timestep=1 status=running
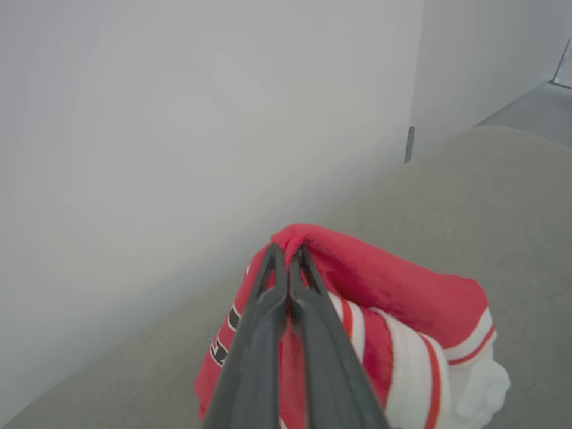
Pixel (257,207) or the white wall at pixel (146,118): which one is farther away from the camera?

Pixel (257,207) lies farther out.

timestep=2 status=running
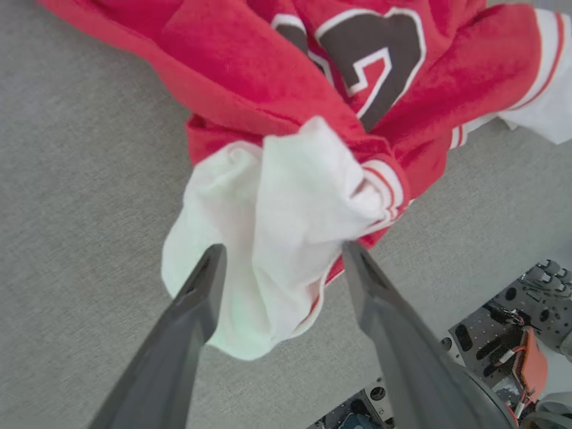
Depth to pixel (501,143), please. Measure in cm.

About 17.7 cm.

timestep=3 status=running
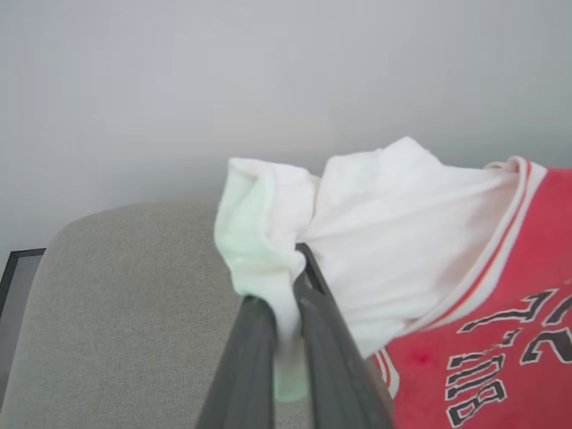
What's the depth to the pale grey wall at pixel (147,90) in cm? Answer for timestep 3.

35.8 cm or so.

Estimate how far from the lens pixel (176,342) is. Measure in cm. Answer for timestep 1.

That's 41.9 cm.

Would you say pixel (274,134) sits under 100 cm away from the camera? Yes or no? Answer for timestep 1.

yes

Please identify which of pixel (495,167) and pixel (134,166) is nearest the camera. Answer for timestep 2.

Pretty sure it's pixel (134,166).

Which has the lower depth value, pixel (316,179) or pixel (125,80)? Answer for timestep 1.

The closer one is pixel (125,80).

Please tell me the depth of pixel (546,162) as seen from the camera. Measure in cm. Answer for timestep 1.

About 49.1 cm.

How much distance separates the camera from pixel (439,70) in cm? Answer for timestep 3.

It's roughly 36.6 cm from the lens.

